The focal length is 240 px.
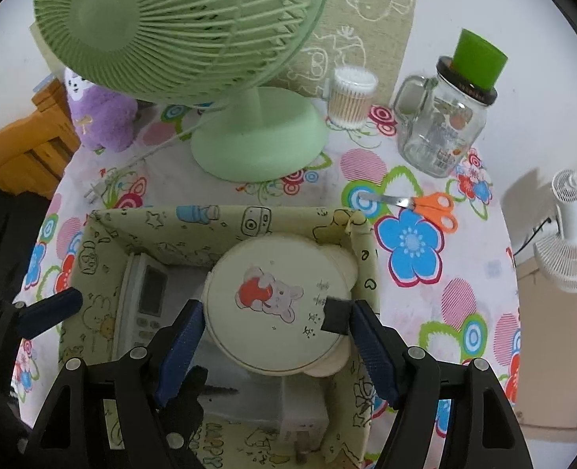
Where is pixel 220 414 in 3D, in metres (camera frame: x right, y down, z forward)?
(-0.055, 0.149, 0.155)

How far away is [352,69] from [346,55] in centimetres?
4.0

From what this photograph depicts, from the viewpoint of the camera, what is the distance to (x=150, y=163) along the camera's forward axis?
0.912 ft

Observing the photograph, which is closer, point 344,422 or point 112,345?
point 344,422

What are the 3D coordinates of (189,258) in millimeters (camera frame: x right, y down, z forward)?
(-77, 19, 178)

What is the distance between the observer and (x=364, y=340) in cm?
9.2

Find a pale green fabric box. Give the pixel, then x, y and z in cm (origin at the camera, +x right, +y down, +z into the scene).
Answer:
(184, 217), at (-6.1, -1.0, 13.3)

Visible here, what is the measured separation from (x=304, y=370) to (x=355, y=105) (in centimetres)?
28.5

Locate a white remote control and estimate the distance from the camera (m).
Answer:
(146, 298), 0.169 m

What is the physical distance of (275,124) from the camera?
267mm

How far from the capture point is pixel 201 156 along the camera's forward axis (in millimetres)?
269

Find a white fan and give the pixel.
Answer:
(566, 231)

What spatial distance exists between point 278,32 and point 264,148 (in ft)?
0.544

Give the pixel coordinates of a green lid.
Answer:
(479,59)

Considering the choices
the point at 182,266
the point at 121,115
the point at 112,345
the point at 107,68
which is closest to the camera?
the point at 107,68

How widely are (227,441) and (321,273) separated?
0.409 feet

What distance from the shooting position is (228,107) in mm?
241

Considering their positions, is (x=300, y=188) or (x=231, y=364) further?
(x=300, y=188)

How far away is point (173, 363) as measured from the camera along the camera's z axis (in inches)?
2.78

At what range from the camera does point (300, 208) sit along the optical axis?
0.131 m

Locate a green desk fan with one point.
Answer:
[184,30]

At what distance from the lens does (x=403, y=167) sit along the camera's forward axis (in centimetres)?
27.1

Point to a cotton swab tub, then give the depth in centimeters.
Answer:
(352, 97), 25.0 centimeters
